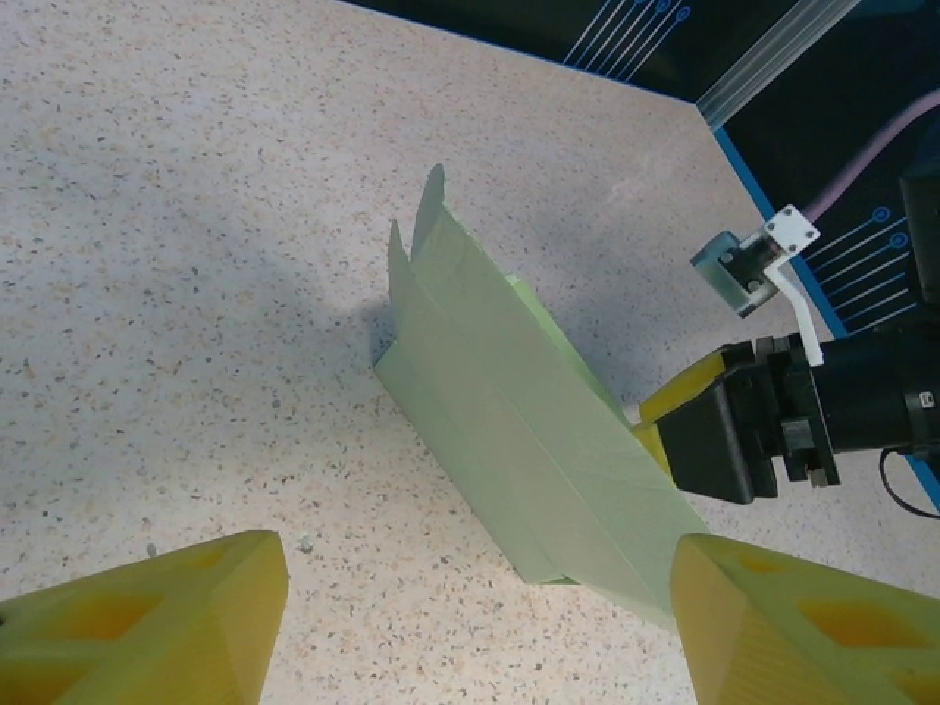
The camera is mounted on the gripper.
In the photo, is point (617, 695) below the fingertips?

Yes.

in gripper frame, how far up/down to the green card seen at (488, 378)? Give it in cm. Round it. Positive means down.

3

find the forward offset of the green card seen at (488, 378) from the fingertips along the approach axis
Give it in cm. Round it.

11

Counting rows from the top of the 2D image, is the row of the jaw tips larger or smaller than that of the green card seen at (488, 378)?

Larger.

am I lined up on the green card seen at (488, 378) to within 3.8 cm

Yes.

